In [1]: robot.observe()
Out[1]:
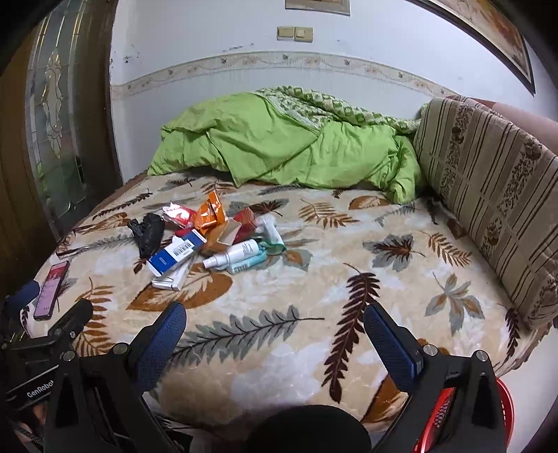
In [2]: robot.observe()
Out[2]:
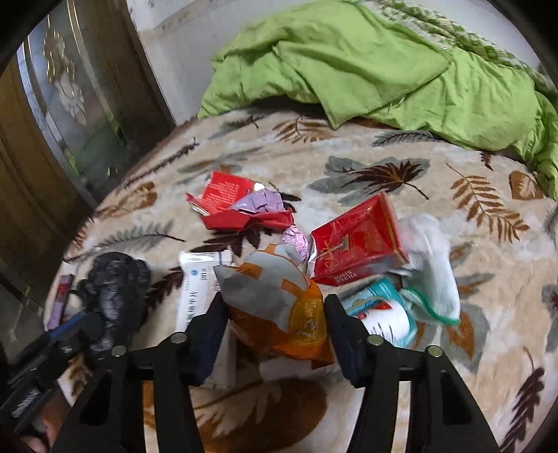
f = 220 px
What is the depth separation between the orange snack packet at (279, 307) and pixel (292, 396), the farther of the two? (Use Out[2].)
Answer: 0.026 m.
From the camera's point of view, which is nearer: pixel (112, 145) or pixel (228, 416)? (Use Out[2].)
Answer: Pixel (228, 416).
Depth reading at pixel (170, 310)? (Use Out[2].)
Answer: 0.186 m.
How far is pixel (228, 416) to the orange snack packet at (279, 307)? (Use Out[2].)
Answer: 0.108 m.
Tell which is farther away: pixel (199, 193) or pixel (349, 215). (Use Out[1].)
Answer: Pixel (199, 193).
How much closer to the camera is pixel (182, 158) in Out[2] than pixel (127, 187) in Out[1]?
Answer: 0.298 m.
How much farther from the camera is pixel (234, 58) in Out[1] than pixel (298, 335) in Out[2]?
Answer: 0.649 m.
